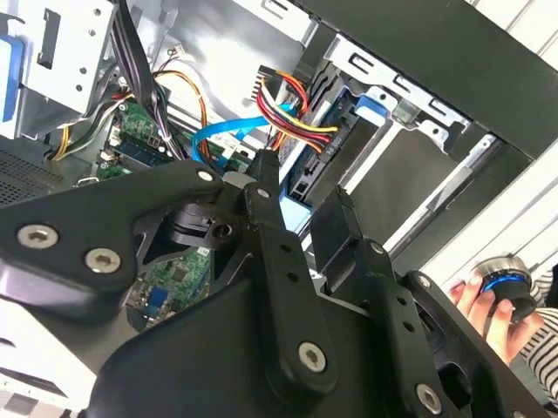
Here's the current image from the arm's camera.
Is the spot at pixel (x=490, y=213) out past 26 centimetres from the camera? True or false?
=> true
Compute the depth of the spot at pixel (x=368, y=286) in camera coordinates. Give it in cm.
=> 10.1 centimetres
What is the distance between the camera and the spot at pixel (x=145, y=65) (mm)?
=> 212 millimetres
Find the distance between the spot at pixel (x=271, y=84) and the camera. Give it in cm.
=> 20.1 centimetres
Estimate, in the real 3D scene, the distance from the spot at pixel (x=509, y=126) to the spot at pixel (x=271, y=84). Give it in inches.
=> 5.0 inches
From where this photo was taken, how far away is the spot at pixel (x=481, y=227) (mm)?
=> 406 millimetres
